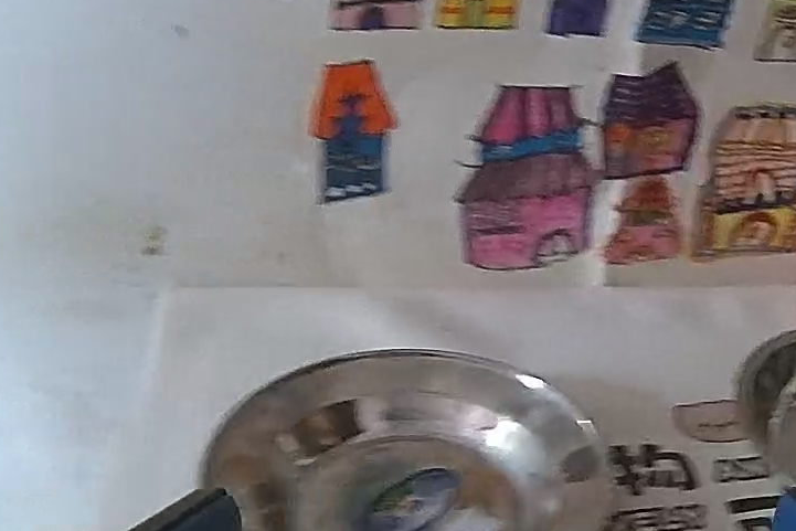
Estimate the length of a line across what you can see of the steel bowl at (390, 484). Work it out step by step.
True span ≈ 15.4 cm
Edges: (221, 486), (612, 486)
Span in pixels = 612 − 221 = 391 px
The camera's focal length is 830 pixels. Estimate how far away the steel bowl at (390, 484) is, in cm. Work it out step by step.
Distance = focal length × true span ÷ span in pixels = 830 × 15.4 ÷ 391 = 32.7 cm
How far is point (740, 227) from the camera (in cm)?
50.8
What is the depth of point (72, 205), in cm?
44.1
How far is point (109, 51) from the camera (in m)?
0.40
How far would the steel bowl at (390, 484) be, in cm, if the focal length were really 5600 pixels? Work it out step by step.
Distance = focal length × true span ÷ span in pixels = 5600 × 15.4 ÷ 391 = 220.6 cm
